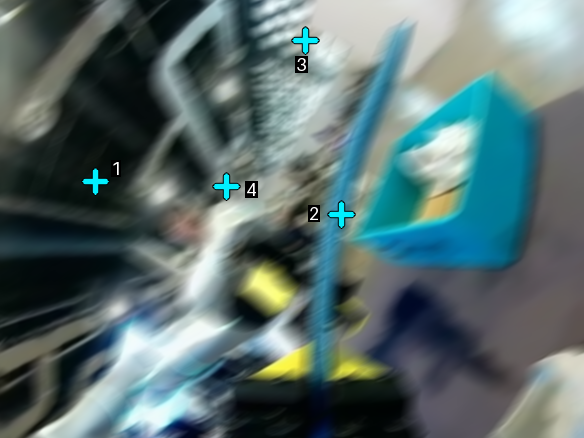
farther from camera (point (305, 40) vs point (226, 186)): point (226, 186)
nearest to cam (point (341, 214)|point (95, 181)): point (341, 214)
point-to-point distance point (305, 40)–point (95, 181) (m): 5.73
